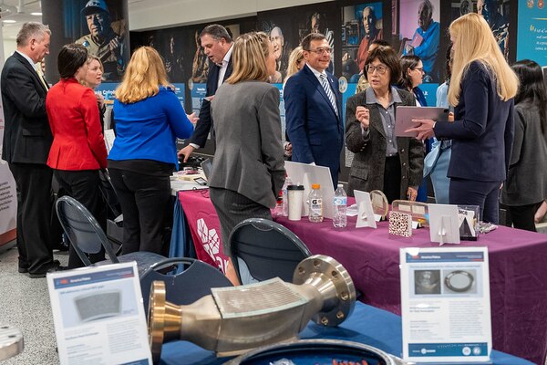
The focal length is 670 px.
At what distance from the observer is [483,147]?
3025 mm

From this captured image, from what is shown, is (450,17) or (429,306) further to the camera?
(450,17)

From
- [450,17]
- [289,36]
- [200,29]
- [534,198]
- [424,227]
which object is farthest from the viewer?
[200,29]

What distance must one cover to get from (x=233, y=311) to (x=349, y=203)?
2244mm

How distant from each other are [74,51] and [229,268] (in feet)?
6.30

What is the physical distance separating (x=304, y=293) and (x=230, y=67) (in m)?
3.02

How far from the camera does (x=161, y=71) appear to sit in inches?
145

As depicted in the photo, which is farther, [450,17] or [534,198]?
[450,17]

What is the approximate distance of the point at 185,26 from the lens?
39.7ft

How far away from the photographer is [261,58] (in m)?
2.90

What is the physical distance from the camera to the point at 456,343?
4.07 feet

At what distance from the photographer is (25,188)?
15.4 feet

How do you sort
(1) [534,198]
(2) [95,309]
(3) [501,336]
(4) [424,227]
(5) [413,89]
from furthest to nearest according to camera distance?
(5) [413,89]
(1) [534,198]
(4) [424,227]
(3) [501,336]
(2) [95,309]

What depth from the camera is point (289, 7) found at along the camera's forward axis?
28.7 ft

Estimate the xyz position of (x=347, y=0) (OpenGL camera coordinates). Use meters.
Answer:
(0.86, 2.11, -7.79)

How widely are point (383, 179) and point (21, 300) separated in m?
2.36

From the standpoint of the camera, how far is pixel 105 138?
4.73 metres

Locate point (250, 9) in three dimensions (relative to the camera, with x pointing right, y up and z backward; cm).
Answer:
(-34, 250, -971)

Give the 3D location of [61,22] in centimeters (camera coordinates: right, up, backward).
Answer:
(-222, 168, -703)

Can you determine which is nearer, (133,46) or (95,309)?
(95,309)

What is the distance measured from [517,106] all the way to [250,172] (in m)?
2.07

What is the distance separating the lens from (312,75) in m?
4.01

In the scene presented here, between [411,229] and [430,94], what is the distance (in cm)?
469
